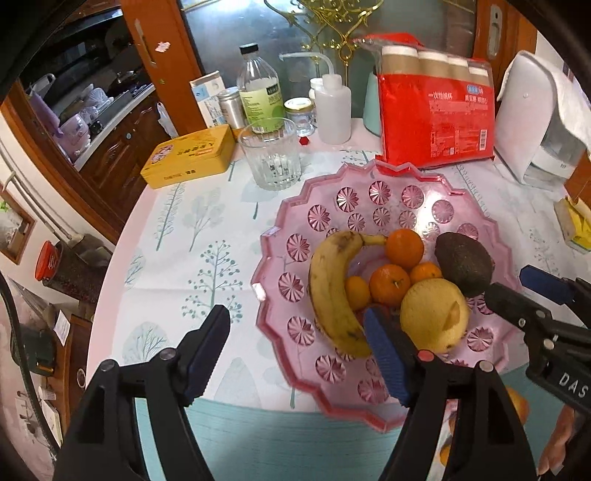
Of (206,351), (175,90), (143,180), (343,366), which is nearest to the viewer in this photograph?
(206,351)

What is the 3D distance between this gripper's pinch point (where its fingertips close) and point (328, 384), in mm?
77

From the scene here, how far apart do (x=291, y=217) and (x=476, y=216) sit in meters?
0.219

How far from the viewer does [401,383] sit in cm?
6.5

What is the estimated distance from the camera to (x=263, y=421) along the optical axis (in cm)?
18.7

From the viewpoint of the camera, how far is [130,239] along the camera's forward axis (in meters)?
0.337

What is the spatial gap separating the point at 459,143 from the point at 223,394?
49.3 cm

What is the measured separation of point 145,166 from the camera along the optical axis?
365 millimetres

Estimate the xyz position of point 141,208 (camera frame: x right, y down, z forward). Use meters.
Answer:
(-0.304, -0.084, 0.373)

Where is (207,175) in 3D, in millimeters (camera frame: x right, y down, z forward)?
(-158, -137, 378)

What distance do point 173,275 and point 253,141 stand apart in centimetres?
25.8

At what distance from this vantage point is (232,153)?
404mm

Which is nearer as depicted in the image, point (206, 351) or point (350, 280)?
point (206, 351)

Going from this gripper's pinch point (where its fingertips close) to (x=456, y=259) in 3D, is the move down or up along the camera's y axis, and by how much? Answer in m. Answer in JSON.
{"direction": "up", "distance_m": 0.026}

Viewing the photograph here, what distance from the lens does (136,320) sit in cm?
25.9

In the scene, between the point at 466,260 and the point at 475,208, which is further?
the point at 475,208

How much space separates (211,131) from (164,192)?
0.494 feet

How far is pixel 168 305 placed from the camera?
0.868 ft

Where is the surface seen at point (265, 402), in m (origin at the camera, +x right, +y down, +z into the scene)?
(-0.030, 0.158, 0.198)

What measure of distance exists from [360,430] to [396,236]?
0.211 meters

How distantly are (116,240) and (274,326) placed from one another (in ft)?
3.983

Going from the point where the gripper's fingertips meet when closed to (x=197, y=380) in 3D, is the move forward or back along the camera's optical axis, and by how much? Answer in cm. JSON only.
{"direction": "back", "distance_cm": 6.0}

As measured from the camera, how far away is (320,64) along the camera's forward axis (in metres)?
0.359

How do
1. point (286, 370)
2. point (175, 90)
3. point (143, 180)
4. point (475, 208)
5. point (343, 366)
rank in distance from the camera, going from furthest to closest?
point (143, 180)
point (175, 90)
point (475, 208)
point (343, 366)
point (286, 370)

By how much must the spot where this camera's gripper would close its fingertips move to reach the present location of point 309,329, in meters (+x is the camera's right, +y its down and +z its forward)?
(0.014, 0.036, 0.066)

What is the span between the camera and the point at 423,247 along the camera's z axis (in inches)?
8.87

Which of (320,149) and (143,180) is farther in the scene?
(143,180)
